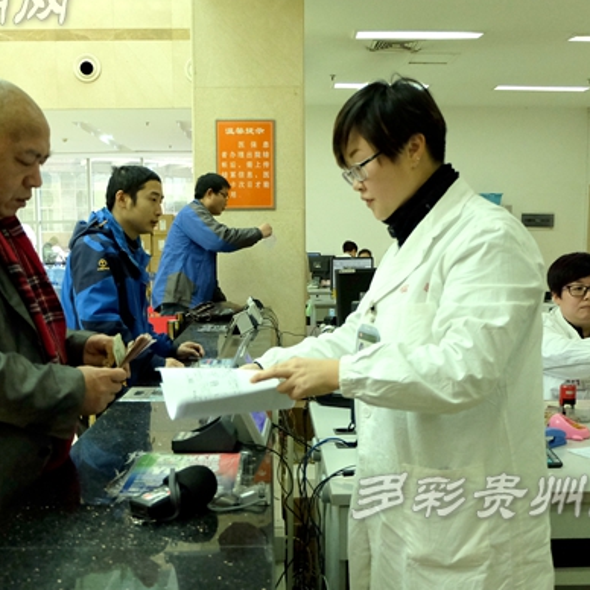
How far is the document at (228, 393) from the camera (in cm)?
108.0
